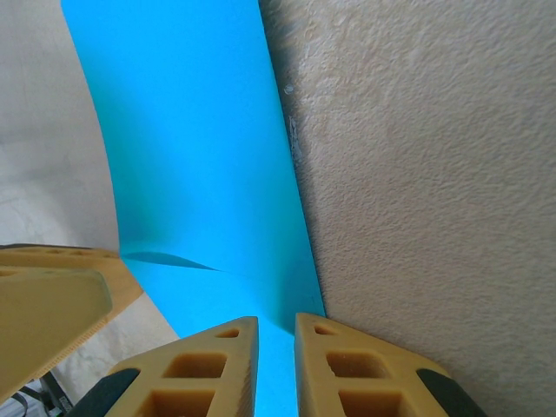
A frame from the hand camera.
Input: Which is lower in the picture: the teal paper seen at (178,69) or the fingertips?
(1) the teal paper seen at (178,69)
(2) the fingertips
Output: 2
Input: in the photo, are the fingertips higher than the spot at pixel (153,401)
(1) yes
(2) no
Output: 1
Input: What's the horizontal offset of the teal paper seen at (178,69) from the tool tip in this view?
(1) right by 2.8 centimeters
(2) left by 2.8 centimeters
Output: 2
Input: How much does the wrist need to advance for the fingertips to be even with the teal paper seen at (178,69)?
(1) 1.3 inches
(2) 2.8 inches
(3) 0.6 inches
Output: 1
